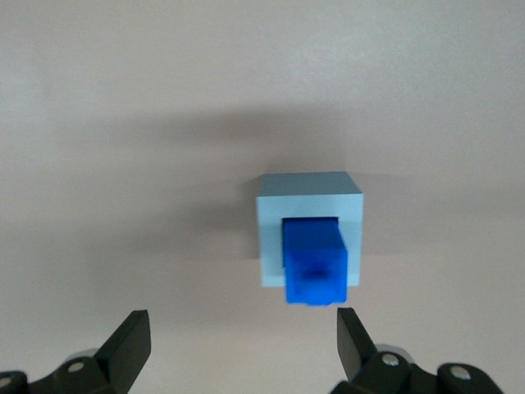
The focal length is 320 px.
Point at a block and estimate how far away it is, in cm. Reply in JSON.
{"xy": [314, 249], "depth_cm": 22.7}
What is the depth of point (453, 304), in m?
0.38
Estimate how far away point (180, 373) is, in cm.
44.3
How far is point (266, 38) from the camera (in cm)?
30.4
